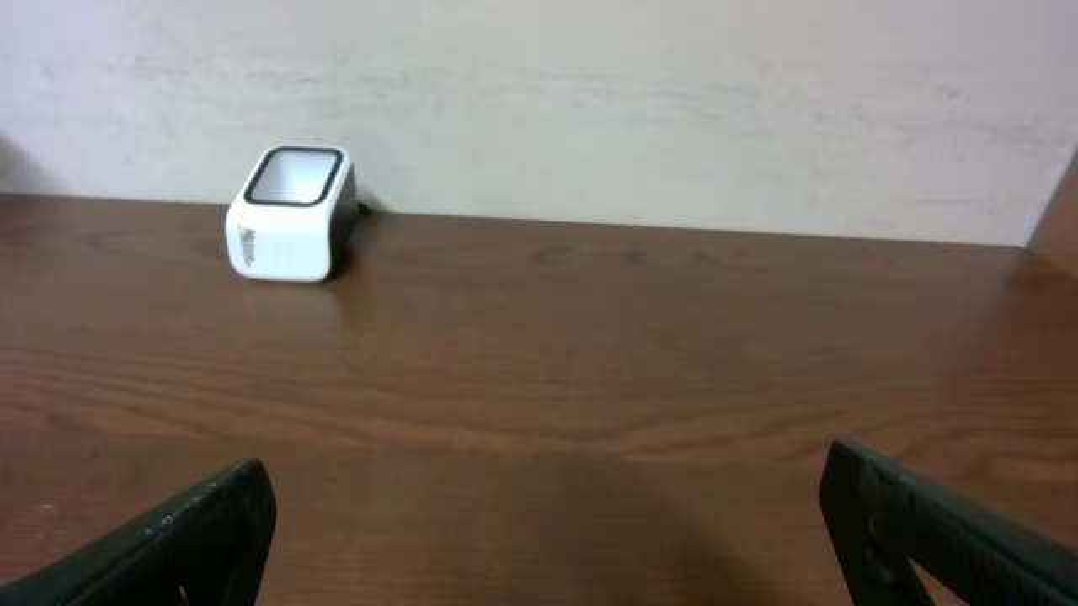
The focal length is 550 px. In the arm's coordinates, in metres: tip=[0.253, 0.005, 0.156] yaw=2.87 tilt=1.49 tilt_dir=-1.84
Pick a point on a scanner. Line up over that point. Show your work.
Scanner: at (290, 214)
Where the gripper would land: below the image
Error right in the image ≈ -0.200 m
Error up in the image ≈ 0.356 m
Image right, in the arm's axes = (cos(yaw), sin(yaw)) = (cos(2.87), sin(2.87)) = (-0.963, 0.268)
Image up, in the arm's axes = (-sin(yaw), cos(yaw)) = (-0.268, -0.963)
Move = error right * image right + error up * image up = -0.200 * (-0.963, 0.268) + 0.356 * (-0.268, -0.963) = (0.097, -0.396) m
Target = tip + move = (0.253, 0.005) + (0.097, -0.396) = (0.350, -0.391) m
Length of the move = sqrt(0.097^2 + (-0.396)^2) = 0.408 m
Already lined up (within 0.02 m)? 0.408 >= 0.02, so no
